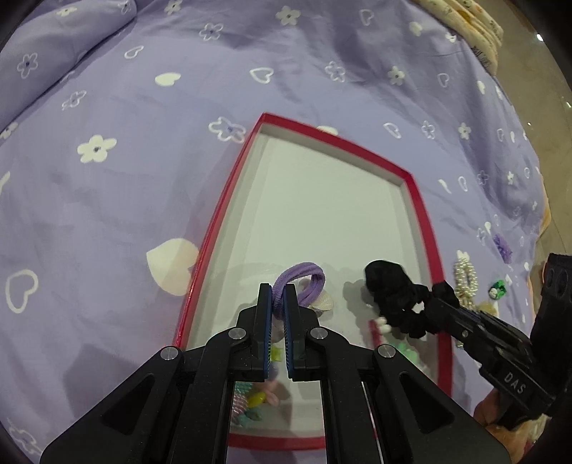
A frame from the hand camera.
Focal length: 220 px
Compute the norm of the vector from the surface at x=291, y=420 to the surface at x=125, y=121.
~30.7 centimeters
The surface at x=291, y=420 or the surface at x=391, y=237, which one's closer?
the surface at x=291, y=420
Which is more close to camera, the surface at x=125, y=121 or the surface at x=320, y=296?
the surface at x=320, y=296
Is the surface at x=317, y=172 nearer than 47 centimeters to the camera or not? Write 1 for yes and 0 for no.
1
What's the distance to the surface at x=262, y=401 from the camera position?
~10.5 centimeters
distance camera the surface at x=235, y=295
~14.0 centimeters
